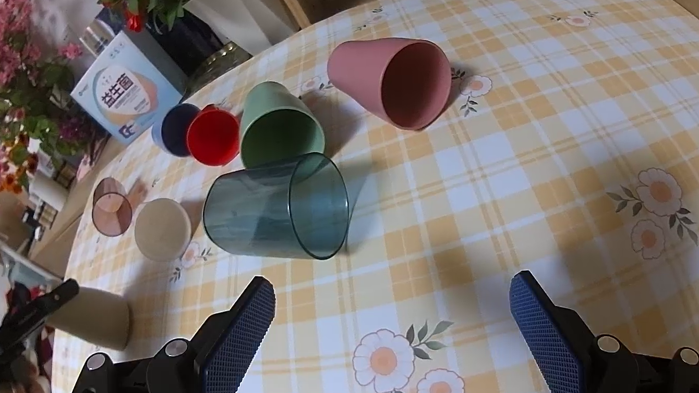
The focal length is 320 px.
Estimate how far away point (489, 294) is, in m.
0.175
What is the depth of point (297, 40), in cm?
44.1
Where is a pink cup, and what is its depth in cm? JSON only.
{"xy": [401, 79], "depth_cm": 26.8}
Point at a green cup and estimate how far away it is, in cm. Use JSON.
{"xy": [279, 128], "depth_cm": 28.3}
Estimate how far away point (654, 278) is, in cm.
13.9
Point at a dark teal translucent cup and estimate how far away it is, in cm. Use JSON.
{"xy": [282, 208], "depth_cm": 17.6}
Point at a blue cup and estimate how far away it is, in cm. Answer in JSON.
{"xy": [169, 131], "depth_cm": 34.0}
